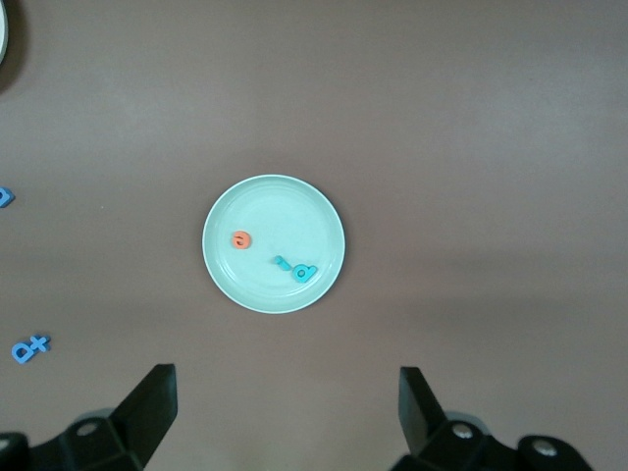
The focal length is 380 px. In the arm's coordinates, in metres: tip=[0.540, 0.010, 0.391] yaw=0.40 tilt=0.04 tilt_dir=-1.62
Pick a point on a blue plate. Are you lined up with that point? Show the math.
Blue plate: pixel (290, 264)
Going straight down, the gripper lands at: (310, 237)
Error right in the picture: about -0.029 m
Error up in the picture: about -0.039 m
Picture right, in the arm's axes = (cos(yaw), sin(yaw)) = (cos(0.40), sin(0.40)) = (0.921, 0.389)
Picture up, in the arm's axes = (-sin(yaw), cos(yaw)) = (-0.389, 0.921)
Move = error right * picture right + error up * picture up = -0.029 * (0.921, 0.389) + (-0.039) * (-0.389, 0.921) = (-0.012, -0.047) m
Target = tip + move = (0.540, 0.010) + (-0.012, -0.047) = (0.528, -0.037) m
Distance to move = sqrt((-0.012)^2 + (-0.047)^2) = 0.049 m
Lined up (within 0.02 m)? 0.049 >= 0.02, so no
